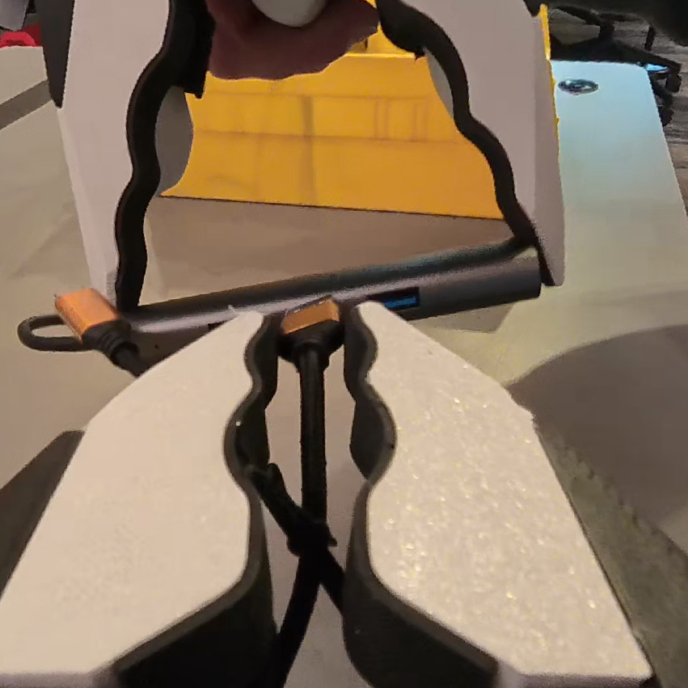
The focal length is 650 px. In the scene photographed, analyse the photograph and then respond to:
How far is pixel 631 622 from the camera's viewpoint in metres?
0.068

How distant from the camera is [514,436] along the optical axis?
0.093 metres

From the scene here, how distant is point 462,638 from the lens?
2.57 inches

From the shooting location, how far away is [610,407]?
0.973ft

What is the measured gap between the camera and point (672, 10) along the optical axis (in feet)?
0.913

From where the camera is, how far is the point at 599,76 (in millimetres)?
652

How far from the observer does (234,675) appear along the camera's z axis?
7.1 cm
